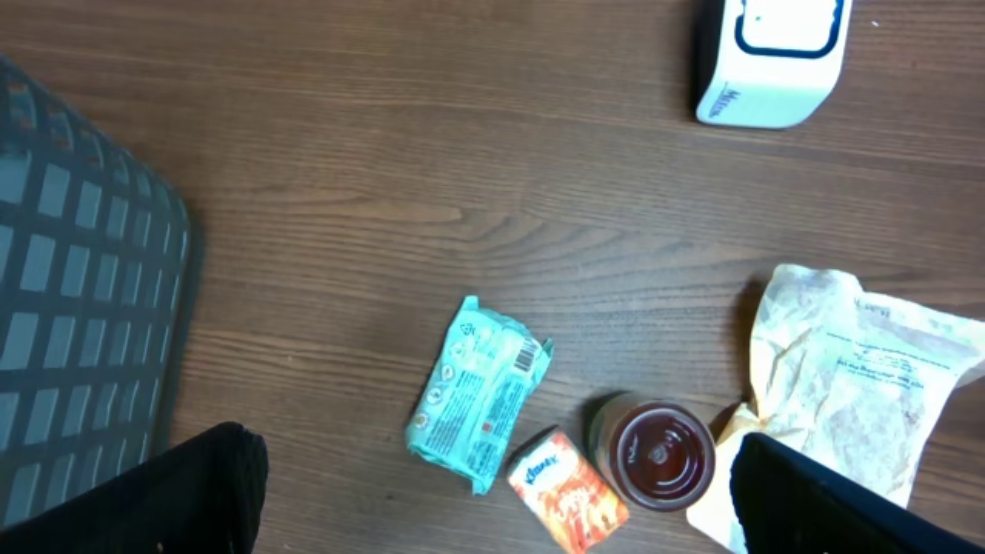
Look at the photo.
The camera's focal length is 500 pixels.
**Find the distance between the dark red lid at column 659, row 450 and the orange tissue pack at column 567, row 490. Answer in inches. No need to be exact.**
Approximately 3 inches.

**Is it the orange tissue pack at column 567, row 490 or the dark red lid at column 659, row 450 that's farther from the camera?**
The orange tissue pack.

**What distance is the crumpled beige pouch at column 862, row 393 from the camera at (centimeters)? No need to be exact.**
Approximately 33 centimeters.

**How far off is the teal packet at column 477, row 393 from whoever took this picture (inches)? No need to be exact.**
Approximately 14 inches.

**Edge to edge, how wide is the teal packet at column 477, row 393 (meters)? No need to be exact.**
Approximately 0.07 meters.

